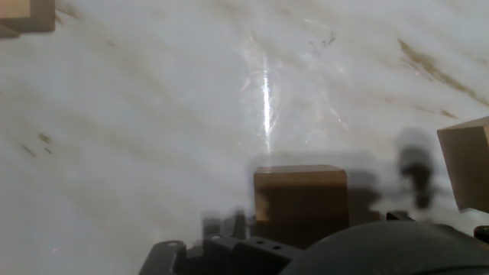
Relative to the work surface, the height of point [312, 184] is six centimetres.
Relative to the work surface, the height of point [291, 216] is six centimetres.
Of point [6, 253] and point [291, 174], point [6, 253] is lower.
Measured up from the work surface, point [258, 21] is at zero centimetres.
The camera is twenty-seven centimetres above the work surface.
